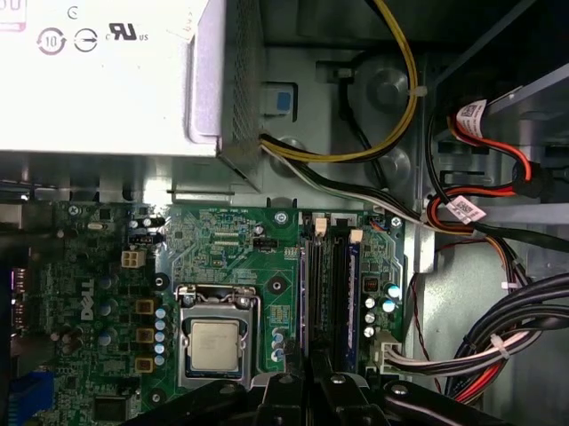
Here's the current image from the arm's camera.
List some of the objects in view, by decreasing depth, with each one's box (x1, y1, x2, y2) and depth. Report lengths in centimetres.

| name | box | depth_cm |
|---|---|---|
| green computer motherboard | [23, 202, 405, 426] | 21.8 |
| silver CPU processor | [176, 285, 261, 389] | 21.8 |
| black cable bundle | [445, 273, 569, 398] | 16.8 |
| silver power supply unit | [0, 0, 262, 193] | 8.2 |

